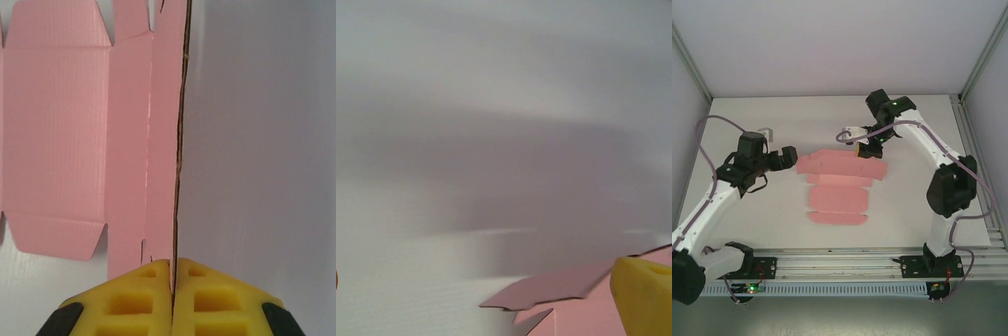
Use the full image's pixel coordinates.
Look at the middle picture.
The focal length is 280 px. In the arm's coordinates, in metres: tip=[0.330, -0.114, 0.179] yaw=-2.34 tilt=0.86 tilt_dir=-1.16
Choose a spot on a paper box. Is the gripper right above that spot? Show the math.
Paper box: pixel (581, 307)
Going straight down, the gripper lands at: (403, 263)
Error right in the image ≈ 0.173 m
Error up in the image ≈ -0.042 m
Image right, in the arm's axes = (cos(yaw), sin(yaw)) = (cos(-2.34), sin(-2.34)) = (-0.696, -0.718)
Image up, in the arm's axes = (-sin(yaw), cos(yaw)) = (0.718, -0.696)
Move = error right × image right + error up × image up = 0.173 × (-0.696, -0.718) + (-0.042) × (0.718, -0.696) = (-0.151, -0.095) m
New position = tip + move = (0.330, -0.114) + (-0.151, -0.095) = (0.179, -0.209) m
Length of the move = √((-0.151)² + (-0.095)²) = 0.178 m
Lined up (within 0.02 m)? 0.178 ≥ 0.02, so no
